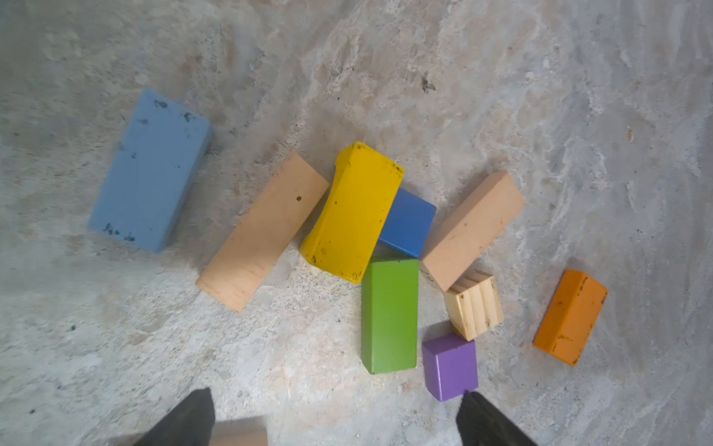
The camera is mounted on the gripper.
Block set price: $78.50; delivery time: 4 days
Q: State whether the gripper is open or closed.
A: The gripper is open.
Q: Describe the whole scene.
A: Colored and plain wooden blocks lie on a mottled gray surface, seen from above. Most are clustered around the middle, while a few sit apart toward the sides and the bottom edge. Two dark gripper fingertips show at the bottom of the view.
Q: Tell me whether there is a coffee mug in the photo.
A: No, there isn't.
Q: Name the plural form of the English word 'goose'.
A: The plural of 'goose' is 'geese'.
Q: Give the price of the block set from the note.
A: The block set costs $78.50.
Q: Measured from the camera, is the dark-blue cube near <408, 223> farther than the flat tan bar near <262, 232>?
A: yes
